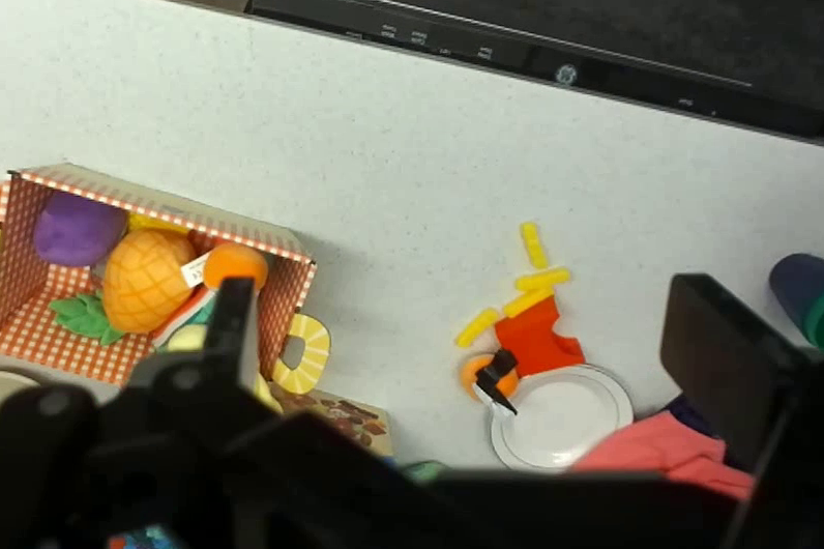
### How wide does the hand have to open to take the purple plush in cm? Digits only.
7.1

### what depth is the purple plush at
(Unit: cm) Digits only.
67.3

